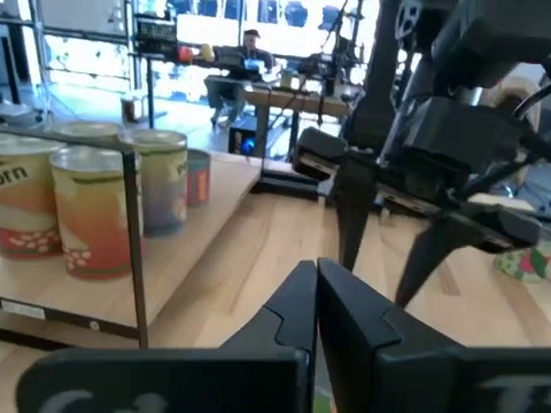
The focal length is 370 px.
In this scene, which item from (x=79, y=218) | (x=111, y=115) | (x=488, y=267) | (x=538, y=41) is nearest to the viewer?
(x=538, y=41)

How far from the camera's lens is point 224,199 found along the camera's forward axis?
50.5cm

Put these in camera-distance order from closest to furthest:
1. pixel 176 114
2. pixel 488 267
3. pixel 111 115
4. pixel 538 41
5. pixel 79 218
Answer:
pixel 538 41 < pixel 79 218 < pixel 488 267 < pixel 111 115 < pixel 176 114

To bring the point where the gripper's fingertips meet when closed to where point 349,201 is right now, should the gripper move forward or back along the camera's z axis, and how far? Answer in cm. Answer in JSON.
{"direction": "forward", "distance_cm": 16.1}

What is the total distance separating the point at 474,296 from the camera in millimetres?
426

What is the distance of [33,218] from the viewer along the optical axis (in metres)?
0.313

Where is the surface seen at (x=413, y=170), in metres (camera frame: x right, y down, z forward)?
(0.099, -0.026, 0.263)

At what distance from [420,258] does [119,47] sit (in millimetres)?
4010

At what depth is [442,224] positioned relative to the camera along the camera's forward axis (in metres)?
0.270

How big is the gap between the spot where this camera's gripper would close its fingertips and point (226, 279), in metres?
0.316

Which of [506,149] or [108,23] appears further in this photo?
[108,23]

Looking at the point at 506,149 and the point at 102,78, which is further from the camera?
the point at 102,78

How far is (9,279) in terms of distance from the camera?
0.304 metres

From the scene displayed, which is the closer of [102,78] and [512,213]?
[512,213]

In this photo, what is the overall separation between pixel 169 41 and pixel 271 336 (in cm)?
381.4

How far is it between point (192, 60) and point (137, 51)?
525mm

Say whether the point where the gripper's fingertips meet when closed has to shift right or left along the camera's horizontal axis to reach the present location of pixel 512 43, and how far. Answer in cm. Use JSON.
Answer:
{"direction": "right", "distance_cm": 12.2}

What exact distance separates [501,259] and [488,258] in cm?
2.8

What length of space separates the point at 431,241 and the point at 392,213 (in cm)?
35.7

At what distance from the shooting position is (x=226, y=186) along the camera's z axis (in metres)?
0.544

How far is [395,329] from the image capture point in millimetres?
64

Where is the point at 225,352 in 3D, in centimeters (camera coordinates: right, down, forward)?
(-0.5, 1.4, 3.5)

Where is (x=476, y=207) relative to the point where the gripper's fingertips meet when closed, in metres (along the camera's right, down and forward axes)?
(0.137, -0.020, 0.162)

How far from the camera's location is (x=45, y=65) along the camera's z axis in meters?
3.586

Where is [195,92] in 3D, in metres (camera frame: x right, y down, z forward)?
(-0.767, -1.100, 3.599)

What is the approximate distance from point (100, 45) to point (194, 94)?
3.391ft

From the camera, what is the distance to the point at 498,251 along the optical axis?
282mm
